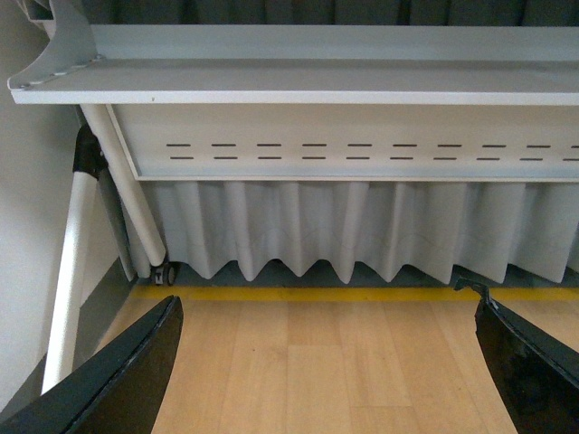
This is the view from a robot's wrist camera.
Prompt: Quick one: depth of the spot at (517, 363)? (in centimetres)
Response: About 8.1 centimetres from the camera.

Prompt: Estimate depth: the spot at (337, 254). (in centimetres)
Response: 90.3 centimetres or so.

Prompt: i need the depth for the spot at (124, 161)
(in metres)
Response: 0.698 metres from the camera.

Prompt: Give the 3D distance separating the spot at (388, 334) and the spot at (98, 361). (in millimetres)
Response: I'd say 812 millimetres.

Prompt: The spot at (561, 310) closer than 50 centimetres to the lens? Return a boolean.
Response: False

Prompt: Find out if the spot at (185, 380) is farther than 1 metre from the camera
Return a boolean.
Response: False

